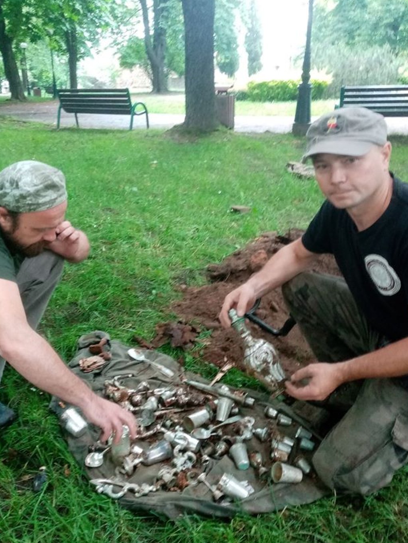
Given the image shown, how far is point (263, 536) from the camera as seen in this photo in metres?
2.08

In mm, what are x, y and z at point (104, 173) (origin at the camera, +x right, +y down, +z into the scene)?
(-1558, -1543, 7323)

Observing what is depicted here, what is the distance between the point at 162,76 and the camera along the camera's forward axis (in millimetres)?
30423

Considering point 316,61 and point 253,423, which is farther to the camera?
point 316,61

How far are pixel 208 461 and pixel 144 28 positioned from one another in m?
34.3

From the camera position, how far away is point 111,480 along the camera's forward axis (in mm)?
2316

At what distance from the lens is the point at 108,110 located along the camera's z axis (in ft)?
37.8

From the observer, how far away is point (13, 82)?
22.1 metres

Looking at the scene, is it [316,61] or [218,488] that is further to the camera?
[316,61]

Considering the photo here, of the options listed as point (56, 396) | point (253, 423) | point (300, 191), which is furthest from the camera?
point (300, 191)

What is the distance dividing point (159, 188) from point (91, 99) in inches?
245

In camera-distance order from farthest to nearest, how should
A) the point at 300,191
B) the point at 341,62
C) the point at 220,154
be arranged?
the point at 341,62, the point at 220,154, the point at 300,191

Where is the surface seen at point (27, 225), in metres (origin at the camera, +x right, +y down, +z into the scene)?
(-0.87, -0.23, 2.28)

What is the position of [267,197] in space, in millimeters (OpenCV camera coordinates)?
(882, -1037, 6521)

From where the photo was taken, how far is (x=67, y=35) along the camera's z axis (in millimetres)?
24802

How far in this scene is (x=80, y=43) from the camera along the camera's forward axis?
28034 millimetres

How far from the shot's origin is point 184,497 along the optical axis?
220 cm

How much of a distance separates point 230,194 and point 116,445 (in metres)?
4.72

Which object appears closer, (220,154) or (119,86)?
(220,154)

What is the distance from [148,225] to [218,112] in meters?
6.41

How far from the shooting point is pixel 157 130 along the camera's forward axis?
438 inches

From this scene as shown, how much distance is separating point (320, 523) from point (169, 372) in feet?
4.20

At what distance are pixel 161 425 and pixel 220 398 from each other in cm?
38
